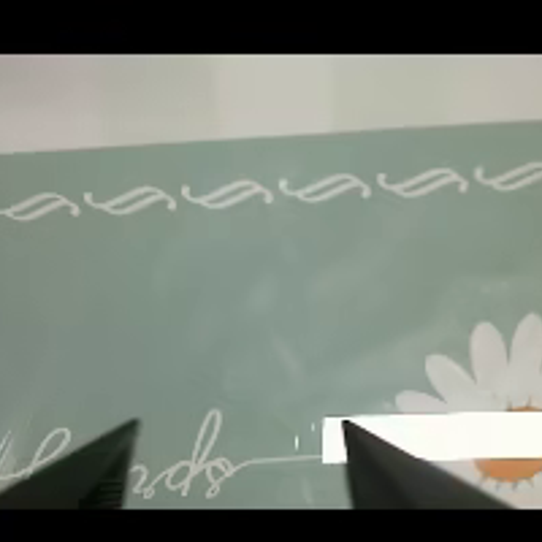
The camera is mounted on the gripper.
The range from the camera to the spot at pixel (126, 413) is 25.8 cm.
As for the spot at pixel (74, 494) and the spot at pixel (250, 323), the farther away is the spot at pixel (250, 323).
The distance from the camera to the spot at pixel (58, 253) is 23.2 cm.
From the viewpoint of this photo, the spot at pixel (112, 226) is 23.0 cm away.
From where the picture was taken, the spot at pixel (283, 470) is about 27.5 cm away.
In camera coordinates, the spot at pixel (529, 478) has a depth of 28.2 cm.
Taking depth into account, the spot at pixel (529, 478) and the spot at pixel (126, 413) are 18.3 cm apart.
